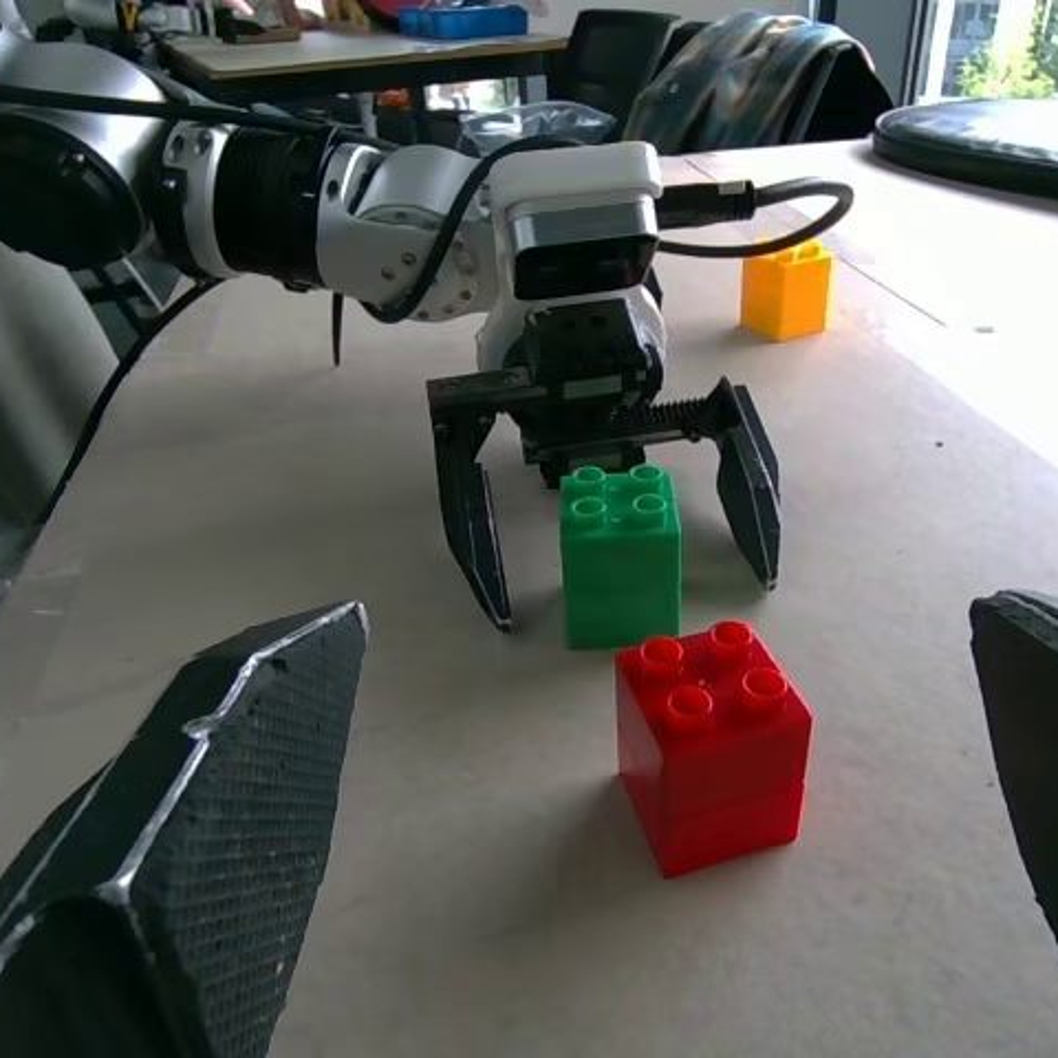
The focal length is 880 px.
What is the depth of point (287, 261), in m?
0.336
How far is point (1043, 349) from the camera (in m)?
0.386
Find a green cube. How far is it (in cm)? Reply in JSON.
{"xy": [622, 560], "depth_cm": 22.6}
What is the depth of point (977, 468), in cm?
30.5
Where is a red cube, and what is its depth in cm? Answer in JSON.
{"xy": [710, 717], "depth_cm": 16.4}
